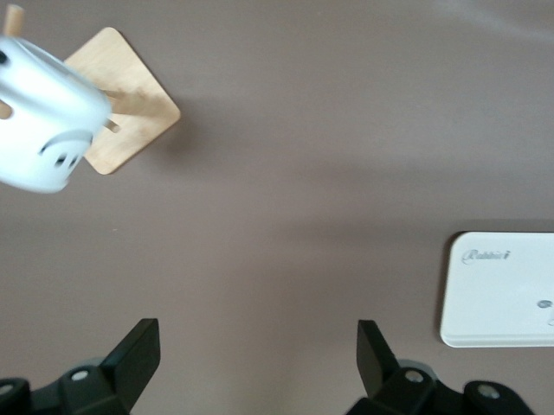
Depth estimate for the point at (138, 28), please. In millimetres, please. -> 495 mm
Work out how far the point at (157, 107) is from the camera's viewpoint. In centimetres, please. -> 51.1 cm
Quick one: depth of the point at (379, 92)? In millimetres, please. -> 534 mm
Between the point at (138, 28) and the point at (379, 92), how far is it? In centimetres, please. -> 38.1 cm
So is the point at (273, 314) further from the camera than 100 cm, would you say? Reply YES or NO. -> NO
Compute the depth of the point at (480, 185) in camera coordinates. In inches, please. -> 22.6 in
